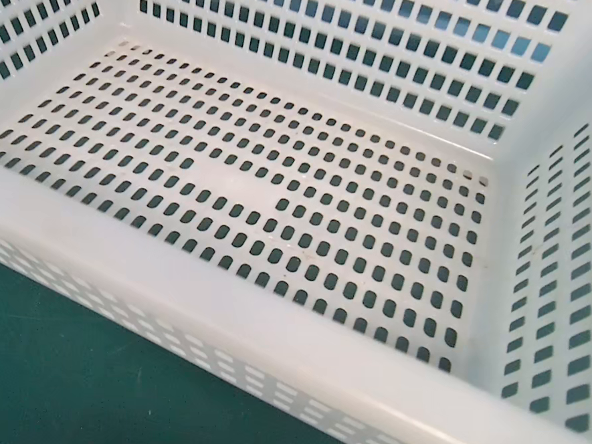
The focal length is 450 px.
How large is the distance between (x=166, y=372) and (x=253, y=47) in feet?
0.66

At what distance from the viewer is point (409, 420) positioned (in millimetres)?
80

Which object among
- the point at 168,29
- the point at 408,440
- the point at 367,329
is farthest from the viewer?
the point at 168,29

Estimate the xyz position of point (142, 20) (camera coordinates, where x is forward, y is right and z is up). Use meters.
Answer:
(0.300, -0.104, 0.123)

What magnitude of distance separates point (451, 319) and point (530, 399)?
2.01 inches

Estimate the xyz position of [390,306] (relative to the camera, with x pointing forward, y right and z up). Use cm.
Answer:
(20.9, 4.2, -3.7)

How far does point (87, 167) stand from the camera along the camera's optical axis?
22.3cm

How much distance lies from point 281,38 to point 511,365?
8.13 inches

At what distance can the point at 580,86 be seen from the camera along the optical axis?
0.24 meters

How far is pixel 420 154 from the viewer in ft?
0.91

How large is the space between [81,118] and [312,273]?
154 mm

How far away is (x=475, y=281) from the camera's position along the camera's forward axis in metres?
0.22

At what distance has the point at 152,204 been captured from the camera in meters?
0.22

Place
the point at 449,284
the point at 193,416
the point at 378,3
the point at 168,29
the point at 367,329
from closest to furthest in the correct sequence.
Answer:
the point at 193,416, the point at 367,329, the point at 449,284, the point at 378,3, the point at 168,29

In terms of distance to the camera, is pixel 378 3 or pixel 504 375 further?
pixel 378 3

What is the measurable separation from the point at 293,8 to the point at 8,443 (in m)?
0.25

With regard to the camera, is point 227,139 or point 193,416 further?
point 227,139

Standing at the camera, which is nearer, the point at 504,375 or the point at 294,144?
the point at 504,375

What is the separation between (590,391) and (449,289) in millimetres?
79

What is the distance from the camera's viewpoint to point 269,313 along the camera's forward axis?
0.283ft

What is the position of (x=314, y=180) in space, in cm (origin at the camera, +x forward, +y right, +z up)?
(24.5, 0.8, 1.9)

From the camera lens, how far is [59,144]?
9.06 inches

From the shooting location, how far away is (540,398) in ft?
0.51
